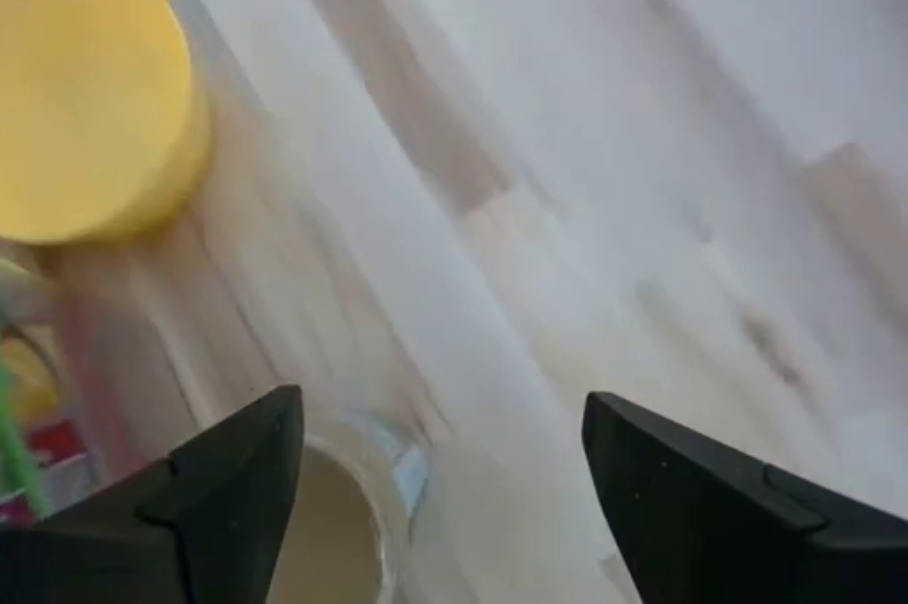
Operator: pointing at the yellow bowl at (61,123): required horizontal and vertical move
In mm, please. Reply in plain English.
Robot: The gripper is lined up with the yellow bowl at (61,123) once it moves 151 mm left and 49 mm up.
Operator: How far to go forward till I'm level with the yellow bowl at (61,123), in mm? Reply in plain English.
Robot: Ignoring sideways offset, the yellow bowl at (61,123) is ahead of the fingertips along the gripper's pointing direction by 155 mm.
